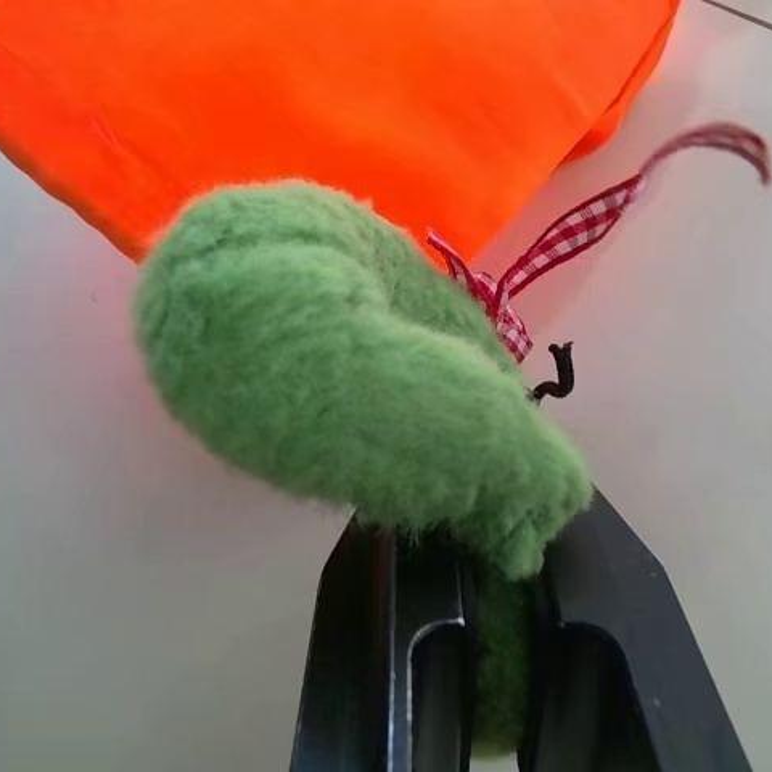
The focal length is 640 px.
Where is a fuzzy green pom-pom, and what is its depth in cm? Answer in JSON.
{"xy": [356, 393], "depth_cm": 5.6}
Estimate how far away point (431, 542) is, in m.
0.07
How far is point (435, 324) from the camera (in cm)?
8.7
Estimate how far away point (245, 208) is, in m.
0.06
